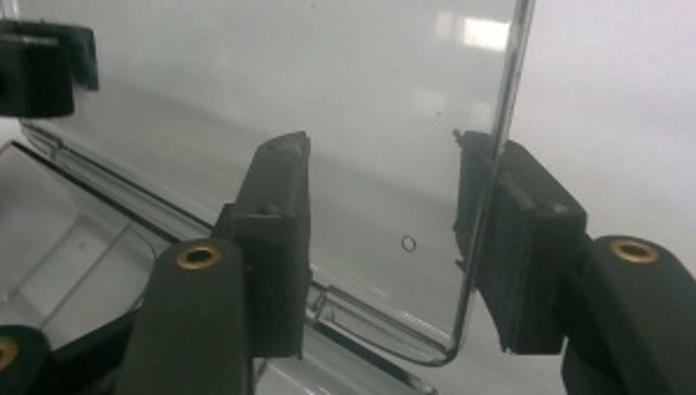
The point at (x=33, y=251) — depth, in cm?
20.5 cm
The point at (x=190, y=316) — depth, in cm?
6.3 cm
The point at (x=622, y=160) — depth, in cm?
15.3 cm
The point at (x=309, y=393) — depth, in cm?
14.4 cm
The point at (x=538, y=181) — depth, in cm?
8.2 cm
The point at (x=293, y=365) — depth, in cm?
14.9 cm
